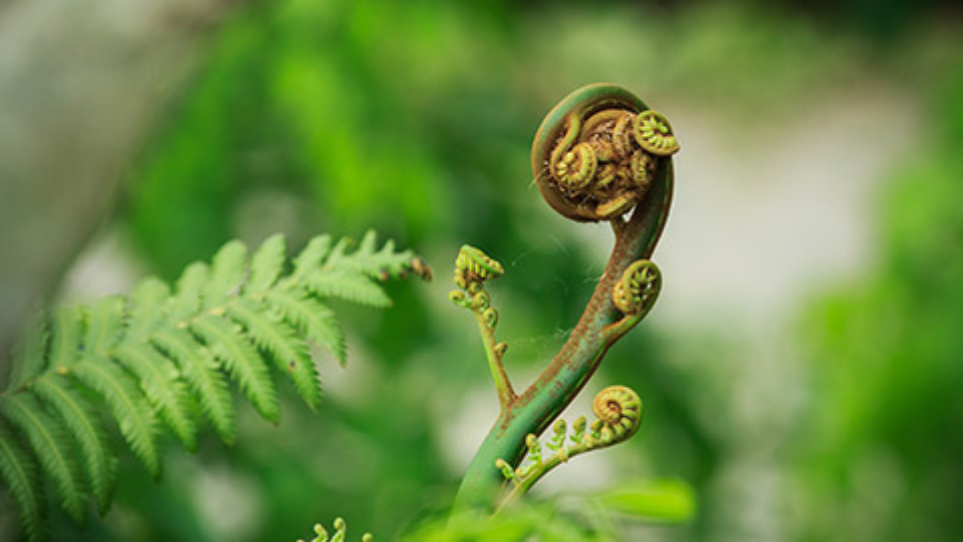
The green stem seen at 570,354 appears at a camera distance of 41.9 centimetres.
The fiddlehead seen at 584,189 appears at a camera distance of 43.3 centimetres.
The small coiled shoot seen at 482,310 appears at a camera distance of 43.8 centimetres.
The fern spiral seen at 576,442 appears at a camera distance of 41.9 centimetres.
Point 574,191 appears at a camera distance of 43.4 centimetres.
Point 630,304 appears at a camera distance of 41.8 centimetres.
